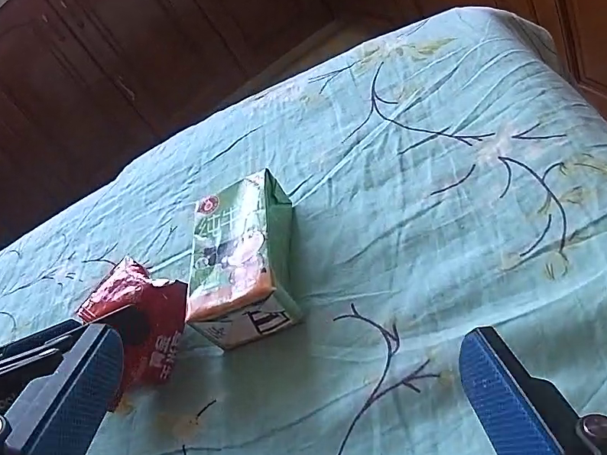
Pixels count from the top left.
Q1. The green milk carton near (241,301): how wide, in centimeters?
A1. It's about 4.8 cm across.

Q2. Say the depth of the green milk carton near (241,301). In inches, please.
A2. It's about 7.7 in away.

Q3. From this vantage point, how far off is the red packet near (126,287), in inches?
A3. Roughly 8.6 in.

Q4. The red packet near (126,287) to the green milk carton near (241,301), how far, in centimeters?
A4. About 6.4 cm, straight-line.

